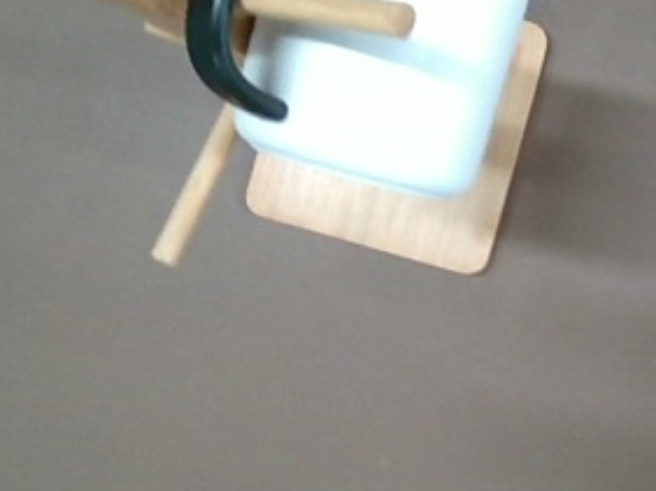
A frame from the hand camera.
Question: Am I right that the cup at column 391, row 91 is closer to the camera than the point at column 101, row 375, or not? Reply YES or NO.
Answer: YES

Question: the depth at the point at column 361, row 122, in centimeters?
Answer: 28.0 cm

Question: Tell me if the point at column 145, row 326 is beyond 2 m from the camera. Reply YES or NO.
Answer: NO

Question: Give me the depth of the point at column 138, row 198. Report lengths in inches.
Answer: 24.4 in

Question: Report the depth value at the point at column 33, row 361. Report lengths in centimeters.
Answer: 63.9 cm

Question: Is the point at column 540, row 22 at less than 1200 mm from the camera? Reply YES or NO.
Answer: YES

